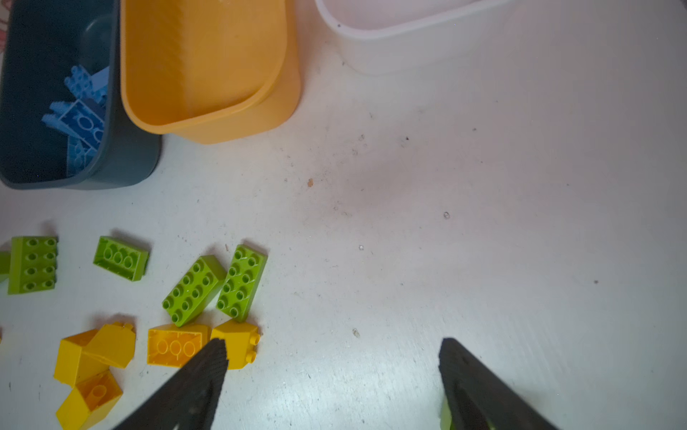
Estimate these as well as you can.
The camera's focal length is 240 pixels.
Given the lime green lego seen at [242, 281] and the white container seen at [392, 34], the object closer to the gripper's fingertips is the lime green lego.
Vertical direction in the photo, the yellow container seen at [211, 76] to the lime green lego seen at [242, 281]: down.
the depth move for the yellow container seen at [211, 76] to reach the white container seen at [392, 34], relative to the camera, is closer
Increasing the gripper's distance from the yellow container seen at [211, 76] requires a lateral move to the right.
